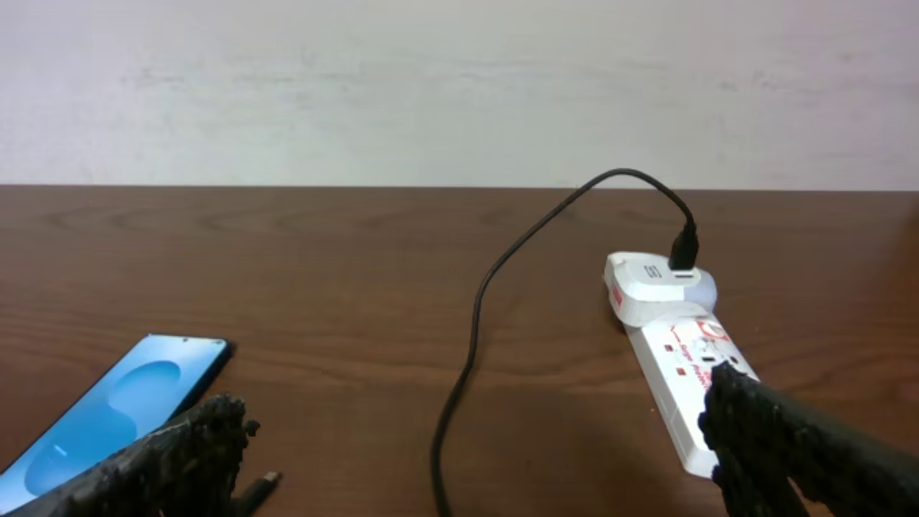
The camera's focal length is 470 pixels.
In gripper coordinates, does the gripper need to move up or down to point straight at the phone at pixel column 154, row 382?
down
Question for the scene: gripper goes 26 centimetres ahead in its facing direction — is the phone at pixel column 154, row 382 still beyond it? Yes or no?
no
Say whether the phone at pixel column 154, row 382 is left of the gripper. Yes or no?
yes
